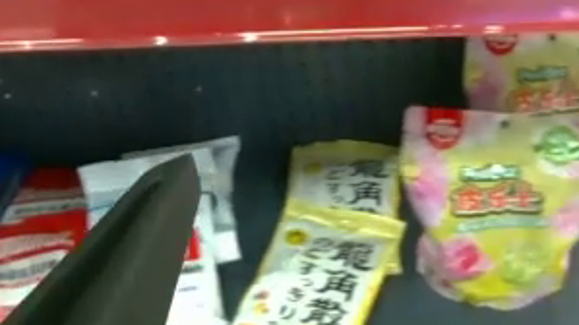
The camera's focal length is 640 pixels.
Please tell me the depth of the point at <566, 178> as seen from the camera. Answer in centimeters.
The point at <566, 178> sits about 51 centimeters away.

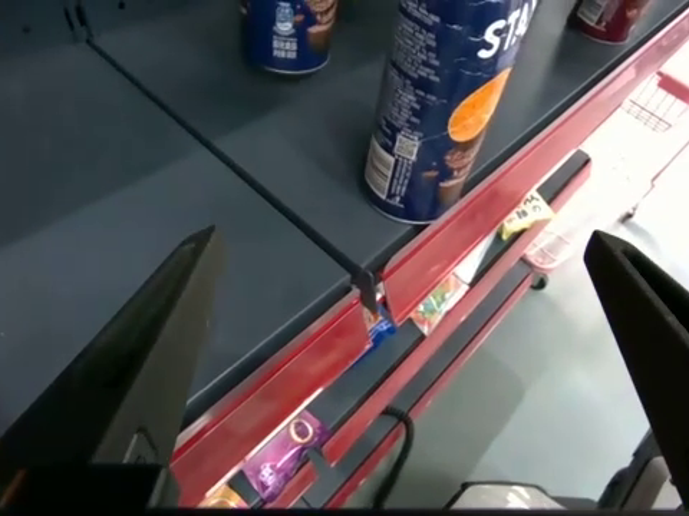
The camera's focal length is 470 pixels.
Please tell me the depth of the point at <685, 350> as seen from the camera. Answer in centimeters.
The point at <685, 350> sits about 9 centimeters away.

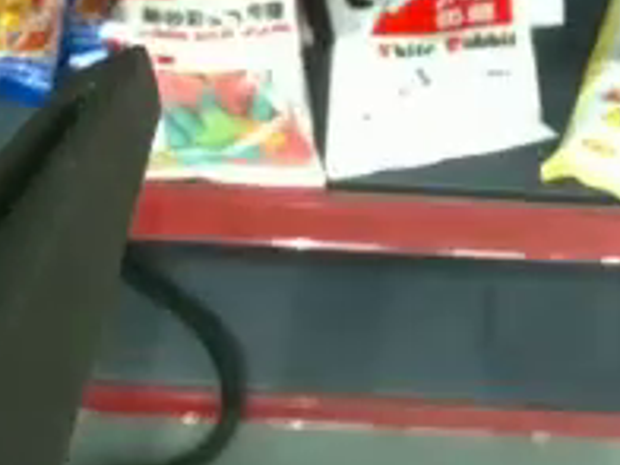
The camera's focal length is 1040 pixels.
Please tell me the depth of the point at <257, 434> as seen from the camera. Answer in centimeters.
The point at <257, 434> sits about 107 centimeters away.

